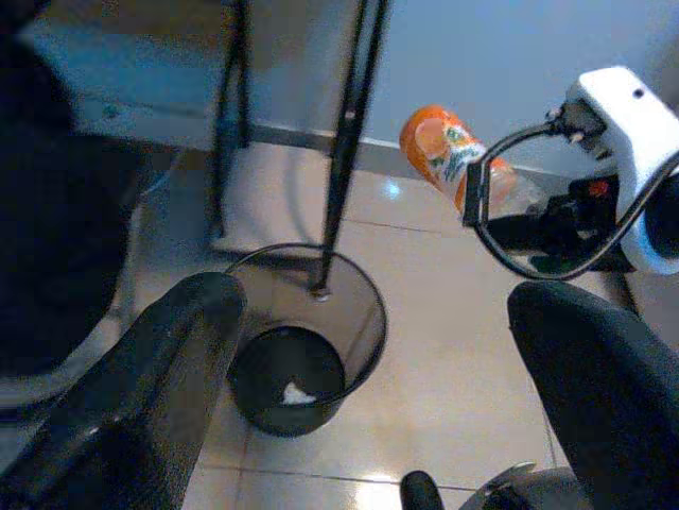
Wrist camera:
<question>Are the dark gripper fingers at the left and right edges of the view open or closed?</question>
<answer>The gripper is open, with a wide gap between its fingers.</answer>
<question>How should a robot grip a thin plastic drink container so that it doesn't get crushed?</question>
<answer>Grip it gently around the middle with just enough force to stop it slipping.</answer>
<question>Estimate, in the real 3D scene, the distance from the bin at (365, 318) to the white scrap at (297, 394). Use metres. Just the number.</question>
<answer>0.21</answer>
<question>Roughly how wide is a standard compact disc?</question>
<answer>A standard compact disc is about 12 centimetres across.</answer>
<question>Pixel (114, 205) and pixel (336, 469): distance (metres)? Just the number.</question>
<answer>0.56</answer>
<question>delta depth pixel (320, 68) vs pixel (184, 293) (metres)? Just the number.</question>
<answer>0.80</answer>
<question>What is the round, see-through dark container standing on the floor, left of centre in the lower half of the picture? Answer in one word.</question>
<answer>Bin</answer>
